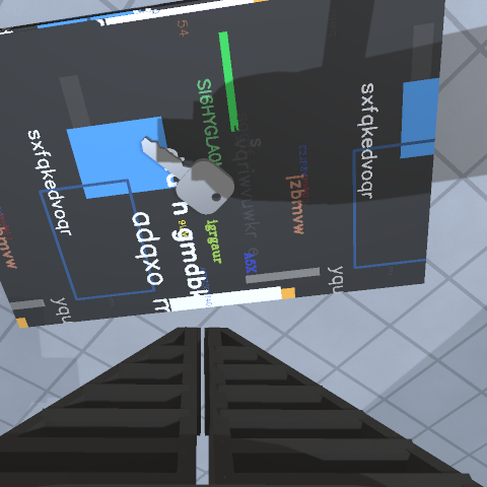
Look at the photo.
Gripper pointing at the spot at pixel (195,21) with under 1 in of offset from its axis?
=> no
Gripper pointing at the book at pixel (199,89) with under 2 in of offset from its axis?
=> yes
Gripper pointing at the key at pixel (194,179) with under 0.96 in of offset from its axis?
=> yes
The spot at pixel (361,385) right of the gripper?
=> yes
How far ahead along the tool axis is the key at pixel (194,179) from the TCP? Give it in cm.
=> 11.6
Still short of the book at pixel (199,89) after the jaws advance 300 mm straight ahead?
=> no
